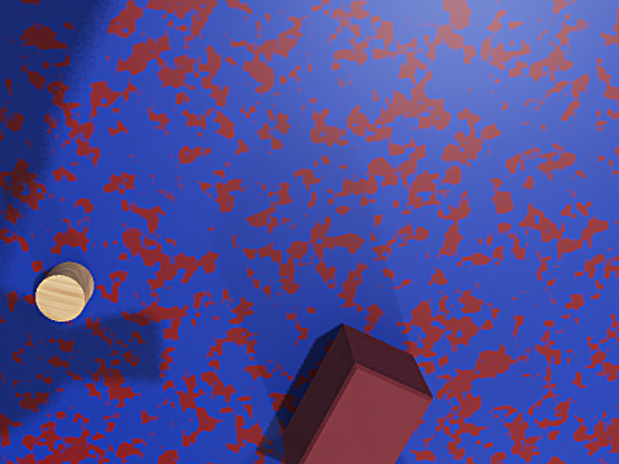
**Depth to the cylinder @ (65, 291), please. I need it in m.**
Approx. 0.352 metres.

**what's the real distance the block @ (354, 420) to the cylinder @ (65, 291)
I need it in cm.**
Approx. 14.3 centimetres.

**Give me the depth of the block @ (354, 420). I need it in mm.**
Approx. 346 millimetres.

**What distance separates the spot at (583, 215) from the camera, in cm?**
Approx. 38.2 centimetres.

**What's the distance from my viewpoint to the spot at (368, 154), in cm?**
Approx. 36.8 centimetres.

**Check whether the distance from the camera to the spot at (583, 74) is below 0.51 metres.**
Yes.

